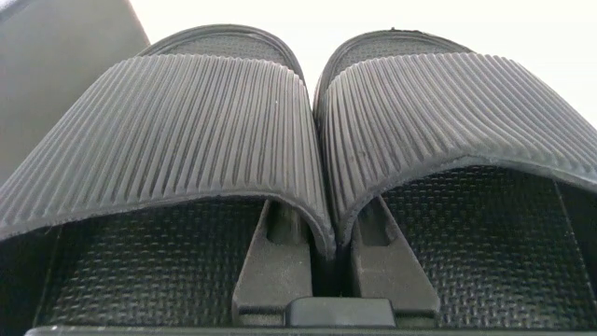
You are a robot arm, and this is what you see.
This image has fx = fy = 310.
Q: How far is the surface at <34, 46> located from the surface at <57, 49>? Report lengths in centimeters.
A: Just about 2.8 cm.
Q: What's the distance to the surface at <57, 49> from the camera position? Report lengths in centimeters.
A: Maybe 39.8 cm.
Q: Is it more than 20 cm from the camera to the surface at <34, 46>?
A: yes
